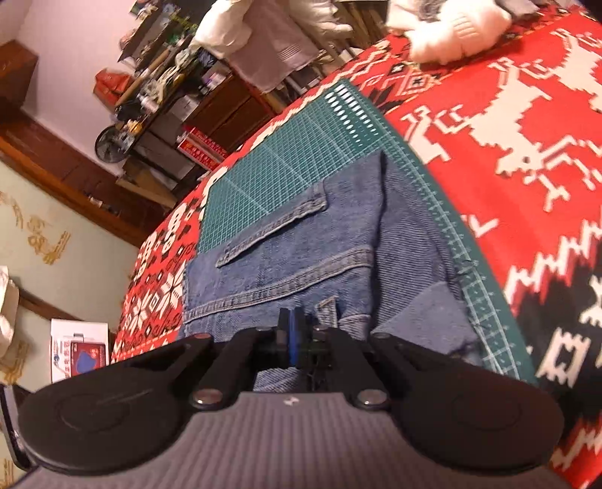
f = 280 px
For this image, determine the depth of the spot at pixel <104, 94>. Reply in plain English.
The spot at pixel <104, 94> appears at a camera distance of 1.49 m.
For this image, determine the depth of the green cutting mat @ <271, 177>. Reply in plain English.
The green cutting mat @ <271, 177> appears at a camera distance of 0.33 m.
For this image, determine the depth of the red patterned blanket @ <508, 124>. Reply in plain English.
The red patterned blanket @ <508, 124> appears at a camera distance of 0.14 m.
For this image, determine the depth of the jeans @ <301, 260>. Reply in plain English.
The jeans @ <301, 260> appears at a camera distance of 0.18 m.
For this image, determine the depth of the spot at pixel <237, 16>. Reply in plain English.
The spot at pixel <237, 16> appears at a camera distance of 0.63 m.
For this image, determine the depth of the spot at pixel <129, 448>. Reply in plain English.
The spot at pixel <129, 448> appears at a camera distance of 0.03 m.
